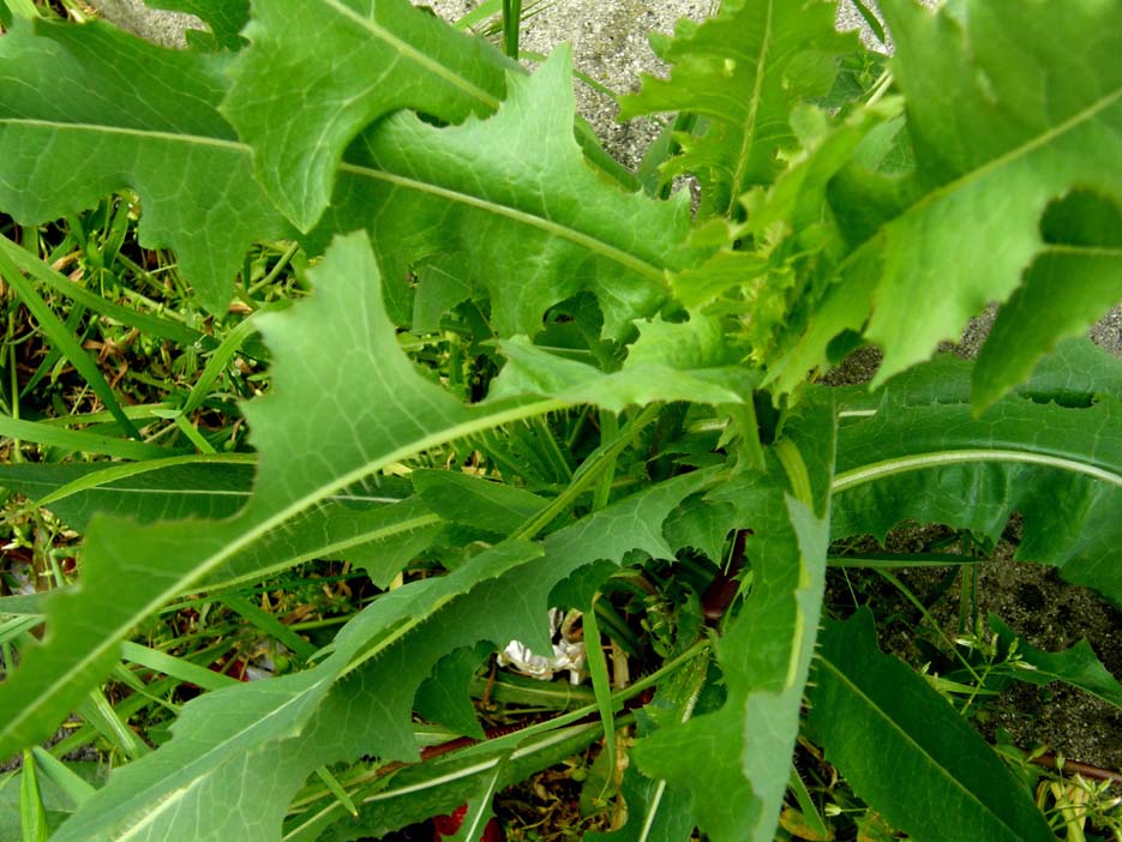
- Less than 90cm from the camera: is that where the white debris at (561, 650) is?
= yes
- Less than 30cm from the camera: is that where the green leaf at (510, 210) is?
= no
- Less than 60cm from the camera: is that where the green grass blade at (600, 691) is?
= yes
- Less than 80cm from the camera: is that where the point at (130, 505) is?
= yes
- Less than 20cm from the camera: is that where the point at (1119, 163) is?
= no
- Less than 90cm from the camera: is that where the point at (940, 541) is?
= yes
